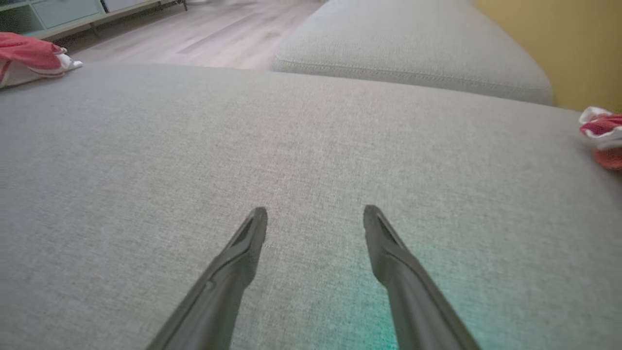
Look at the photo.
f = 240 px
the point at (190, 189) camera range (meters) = 0.152
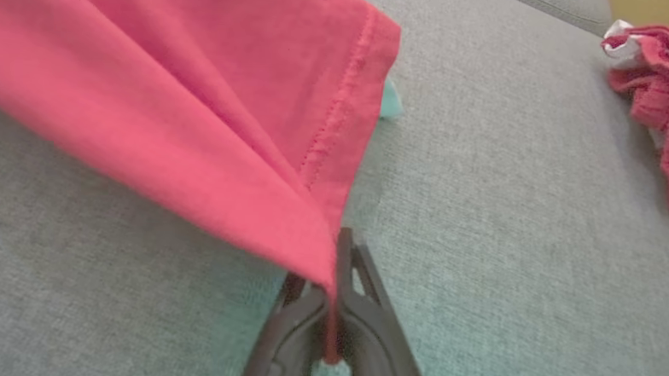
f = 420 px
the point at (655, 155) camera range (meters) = 0.237
